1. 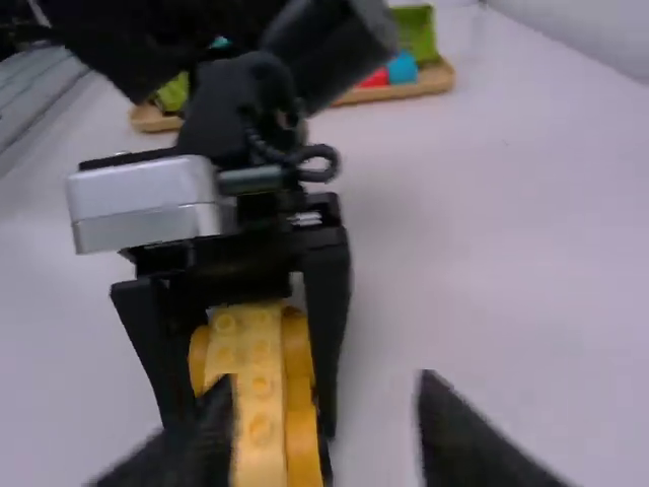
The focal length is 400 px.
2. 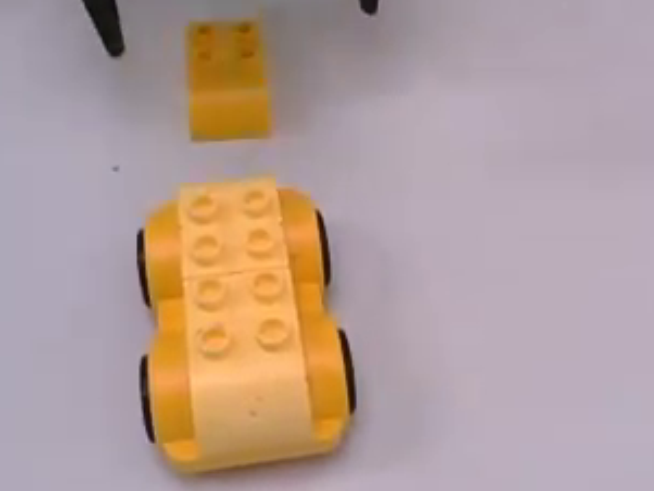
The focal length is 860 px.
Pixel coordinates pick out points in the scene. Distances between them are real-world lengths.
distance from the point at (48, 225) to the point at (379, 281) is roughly one hundred twenty-one millimetres
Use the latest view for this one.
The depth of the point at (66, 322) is two hundred eighty-nine millimetres.
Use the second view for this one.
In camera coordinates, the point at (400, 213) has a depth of three hundred nineteen millimetres.
